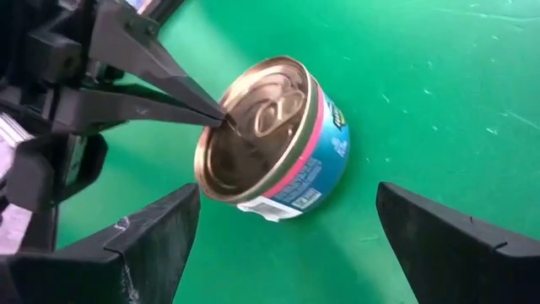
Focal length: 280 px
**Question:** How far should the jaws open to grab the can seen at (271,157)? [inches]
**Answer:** It's about 2.9 in across.

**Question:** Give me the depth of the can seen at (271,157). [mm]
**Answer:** The can seen at (271,157) sits about 132 mm away.

